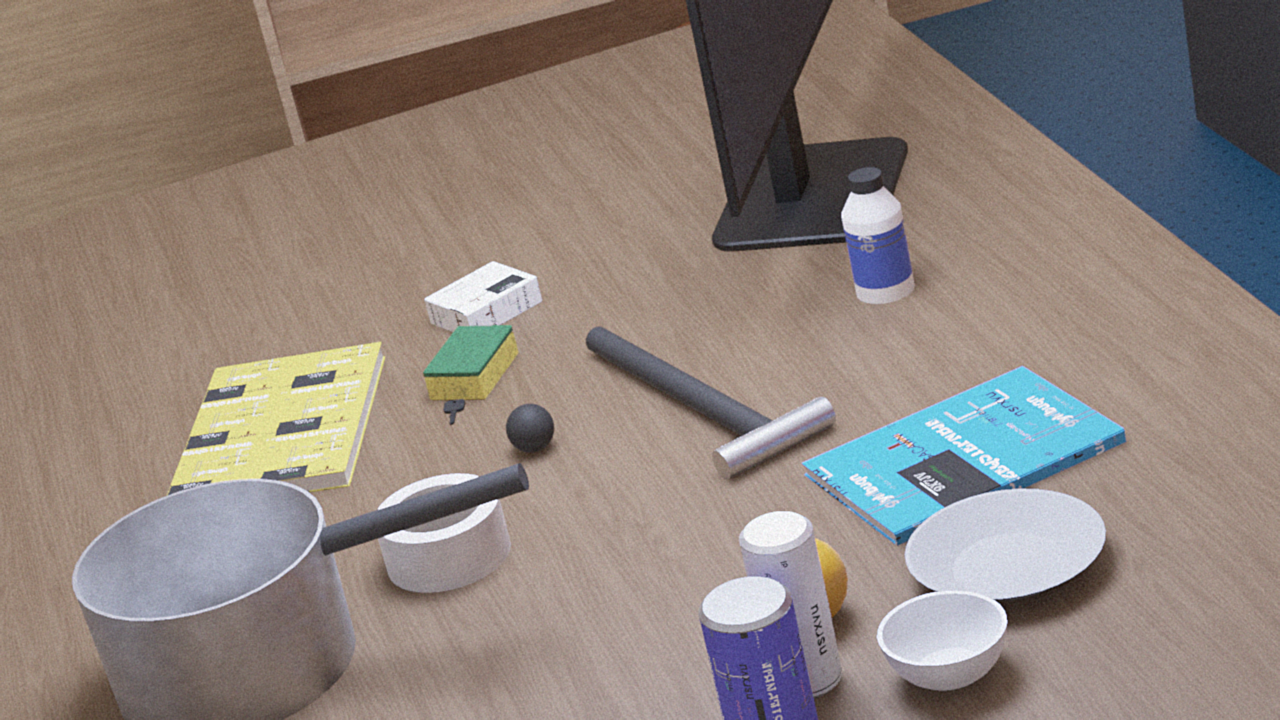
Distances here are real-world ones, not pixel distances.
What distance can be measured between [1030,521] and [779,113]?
63.9 cm

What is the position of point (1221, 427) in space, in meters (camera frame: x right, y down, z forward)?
(0.467, 0.054, 2.249)

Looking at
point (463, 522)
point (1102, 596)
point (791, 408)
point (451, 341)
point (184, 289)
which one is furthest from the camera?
point (184, 289)

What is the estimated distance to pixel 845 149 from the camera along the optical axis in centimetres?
285.3

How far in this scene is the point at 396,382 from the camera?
2618 mm

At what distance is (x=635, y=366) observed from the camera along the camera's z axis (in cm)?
250.7

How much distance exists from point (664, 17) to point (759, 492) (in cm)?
169.1

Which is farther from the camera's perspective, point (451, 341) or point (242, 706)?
point (451, 341)

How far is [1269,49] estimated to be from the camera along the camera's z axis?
3.902m

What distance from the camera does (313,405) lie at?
2574mm

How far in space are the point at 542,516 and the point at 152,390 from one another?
1.784 ft

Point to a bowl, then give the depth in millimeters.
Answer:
(943, 638), 2050 millimeters

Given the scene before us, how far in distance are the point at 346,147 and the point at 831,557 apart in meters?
1.232

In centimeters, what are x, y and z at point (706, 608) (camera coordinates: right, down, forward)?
(4.6, 17.2, 194.0)

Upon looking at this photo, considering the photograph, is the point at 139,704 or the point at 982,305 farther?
the point at 982,305

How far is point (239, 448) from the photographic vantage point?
8.294ft

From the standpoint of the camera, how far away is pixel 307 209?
302.6 centimetres

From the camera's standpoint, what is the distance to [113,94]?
4.604 meters
